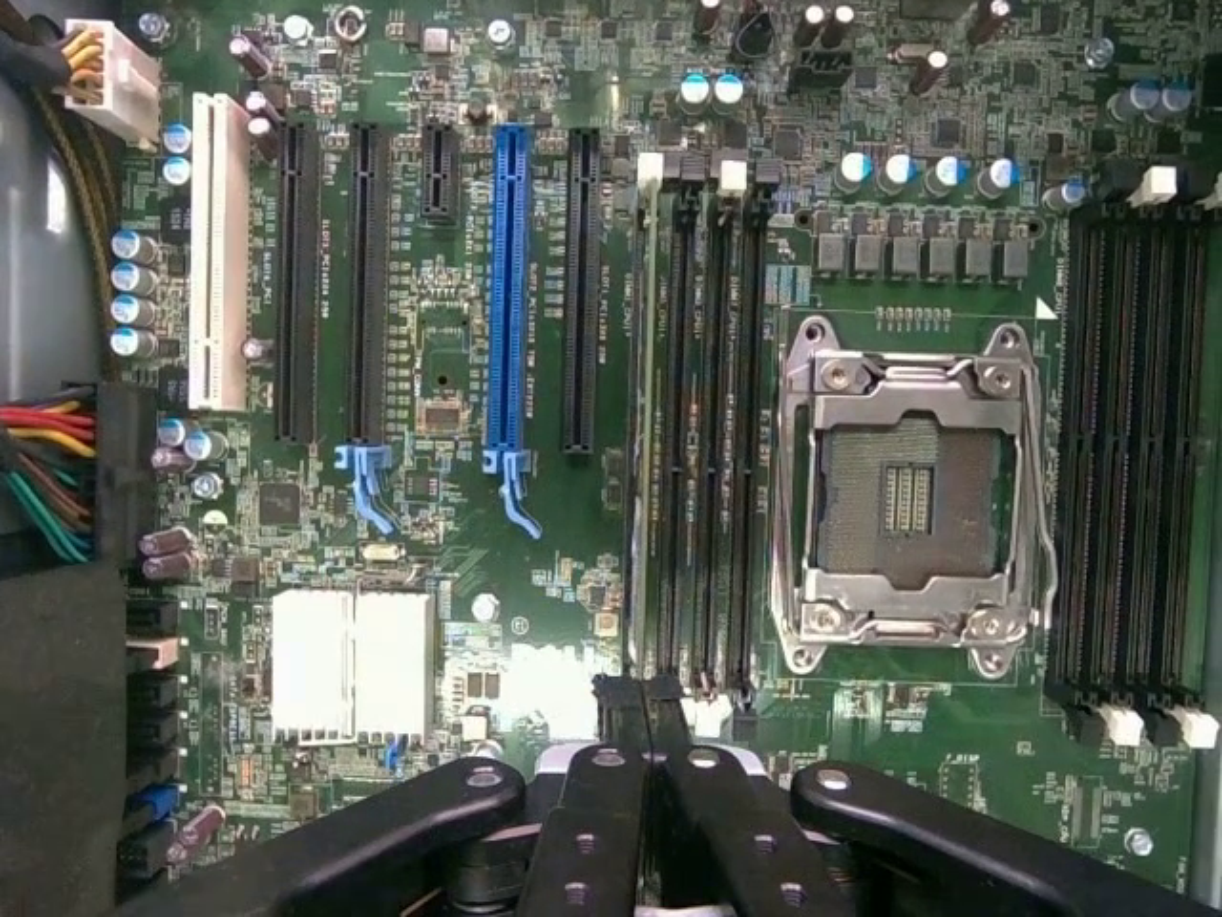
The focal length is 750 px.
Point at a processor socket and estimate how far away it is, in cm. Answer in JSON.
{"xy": [909, 520], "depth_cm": 21.7}
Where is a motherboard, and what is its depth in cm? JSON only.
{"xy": [736, 348], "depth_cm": 21.6}
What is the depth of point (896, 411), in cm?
21.0
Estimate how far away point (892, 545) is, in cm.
21.7
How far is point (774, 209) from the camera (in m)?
0.215
